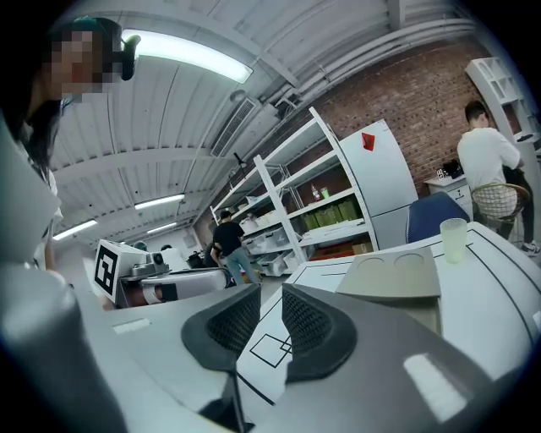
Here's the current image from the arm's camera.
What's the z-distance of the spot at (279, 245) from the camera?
2.135 m
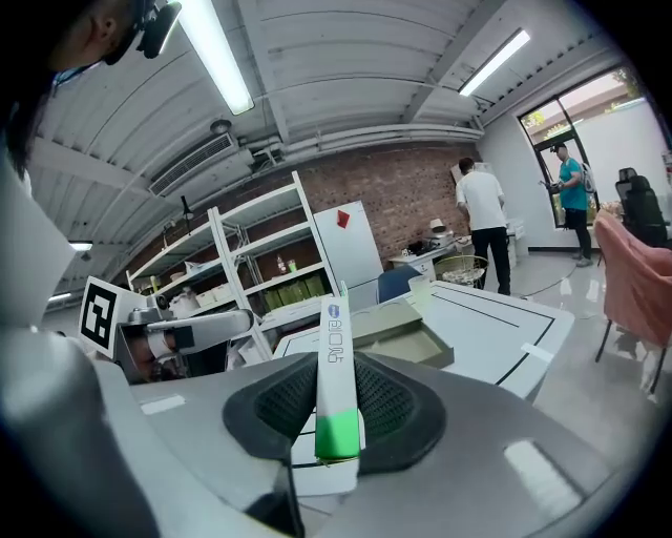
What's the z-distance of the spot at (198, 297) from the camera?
1.564 m
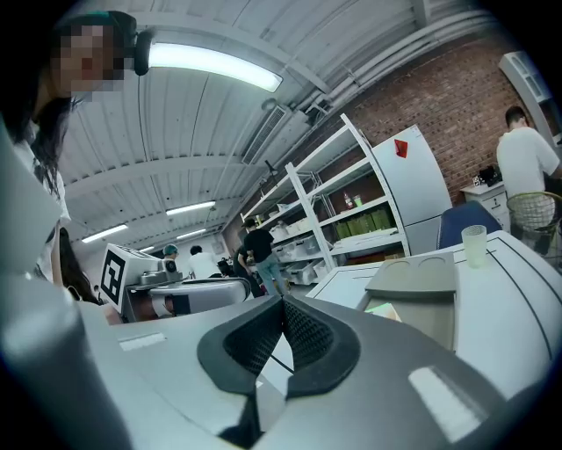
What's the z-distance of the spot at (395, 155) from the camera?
0.951 m
